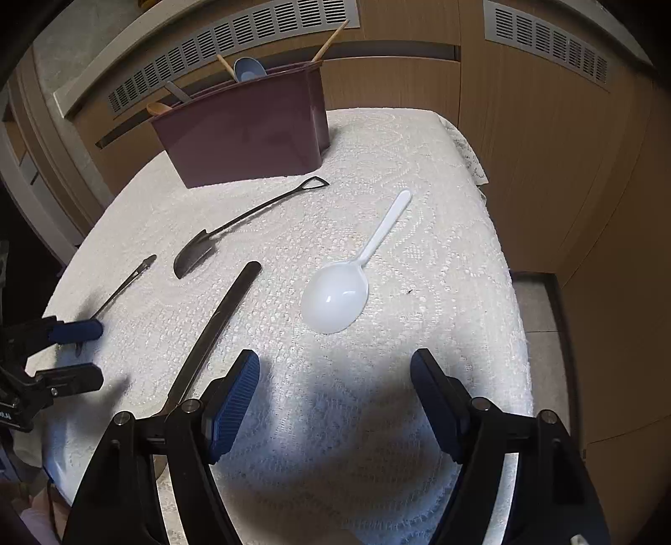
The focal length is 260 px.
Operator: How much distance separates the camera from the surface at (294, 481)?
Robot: 0.092 metres
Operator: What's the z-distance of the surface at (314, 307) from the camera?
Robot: 0.144 metres
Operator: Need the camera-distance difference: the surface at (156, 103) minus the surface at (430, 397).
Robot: 0.093 metres
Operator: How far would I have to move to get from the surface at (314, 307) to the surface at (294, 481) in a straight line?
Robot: 0.094 metres
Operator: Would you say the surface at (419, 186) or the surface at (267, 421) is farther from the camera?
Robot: the surface at (419, 186)
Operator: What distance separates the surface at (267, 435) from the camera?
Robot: 0.107 metres
